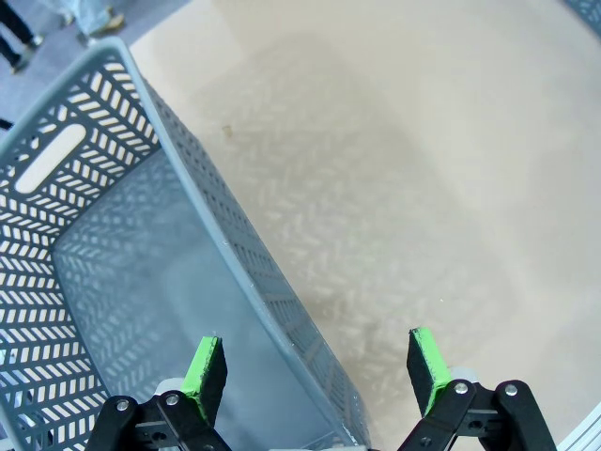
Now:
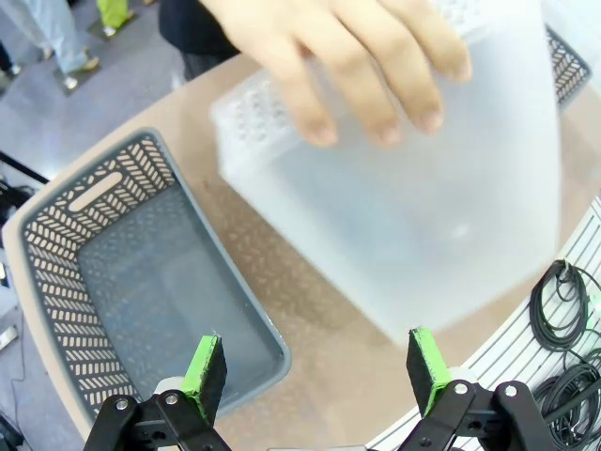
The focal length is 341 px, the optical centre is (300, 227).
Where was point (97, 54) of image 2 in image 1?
[121, 11]
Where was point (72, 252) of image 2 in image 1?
[44, 248]
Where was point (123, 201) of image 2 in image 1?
[99, 168]
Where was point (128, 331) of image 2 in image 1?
[121, 364]
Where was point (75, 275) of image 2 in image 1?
[47, 283]
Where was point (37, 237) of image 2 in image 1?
out of view
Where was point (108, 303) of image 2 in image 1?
[93, 321]
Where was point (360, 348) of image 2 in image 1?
hidden
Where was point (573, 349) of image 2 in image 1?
out of view
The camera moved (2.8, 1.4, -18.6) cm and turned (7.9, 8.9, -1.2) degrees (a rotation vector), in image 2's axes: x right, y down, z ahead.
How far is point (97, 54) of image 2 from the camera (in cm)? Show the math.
Same point in image 1: (121, 11)
Lens distortion: too large to triangulate
Estimated depth ≈ 165.6 cm
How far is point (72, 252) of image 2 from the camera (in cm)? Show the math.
Same point in image 1: (44, 248)
Lens distortion: too large to triangulate
Estimated depth ≈ 41.9 cm
